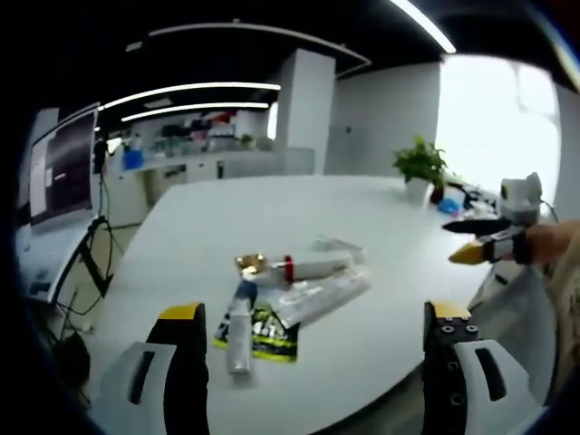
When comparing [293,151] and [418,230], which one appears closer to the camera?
[418,230]

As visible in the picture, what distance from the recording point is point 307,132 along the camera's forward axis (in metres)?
2.689

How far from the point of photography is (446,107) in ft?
5.323

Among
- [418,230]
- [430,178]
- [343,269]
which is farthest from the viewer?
[430,178]

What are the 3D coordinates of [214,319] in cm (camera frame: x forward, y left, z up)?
(23.9, 14.3, -14.5)

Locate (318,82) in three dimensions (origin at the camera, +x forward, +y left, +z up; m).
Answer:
(2.334, -0.146, 2.129)

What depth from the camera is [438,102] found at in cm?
169.3

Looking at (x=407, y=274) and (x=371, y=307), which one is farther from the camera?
(x=407, y=274)

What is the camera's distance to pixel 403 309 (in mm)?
284

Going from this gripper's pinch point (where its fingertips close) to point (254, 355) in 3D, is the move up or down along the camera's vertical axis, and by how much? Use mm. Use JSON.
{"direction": "down", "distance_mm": 119}

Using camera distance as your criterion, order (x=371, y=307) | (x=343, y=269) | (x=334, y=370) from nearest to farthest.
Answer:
1. (x=334, y=370)
2. (x=371, y=307)
3. (x=343, y=269)

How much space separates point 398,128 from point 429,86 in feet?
2.742

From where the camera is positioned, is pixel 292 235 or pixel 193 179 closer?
pixel 292 235

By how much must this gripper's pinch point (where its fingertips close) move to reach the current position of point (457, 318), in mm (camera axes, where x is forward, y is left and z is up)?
(-52, -84, -2)

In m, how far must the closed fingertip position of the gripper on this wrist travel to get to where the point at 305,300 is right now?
0.165

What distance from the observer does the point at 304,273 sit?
342 mm

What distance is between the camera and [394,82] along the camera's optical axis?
2122mm

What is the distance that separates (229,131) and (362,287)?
5549 millimetres

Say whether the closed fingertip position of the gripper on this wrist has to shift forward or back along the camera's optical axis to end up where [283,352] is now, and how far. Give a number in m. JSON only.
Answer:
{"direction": "forward", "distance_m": 0.084}

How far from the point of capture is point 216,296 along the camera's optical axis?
28.2 centimetres

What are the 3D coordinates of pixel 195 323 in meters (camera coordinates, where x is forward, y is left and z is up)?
(0.075, 0.058, -0.051)

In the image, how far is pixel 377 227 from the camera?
58.9 centimetres

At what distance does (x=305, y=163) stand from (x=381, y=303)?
1958 mm

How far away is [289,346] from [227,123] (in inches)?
221.04

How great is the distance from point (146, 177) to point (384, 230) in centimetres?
296.6

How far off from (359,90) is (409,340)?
142.43 inches

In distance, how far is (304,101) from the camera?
242.0 centimetres
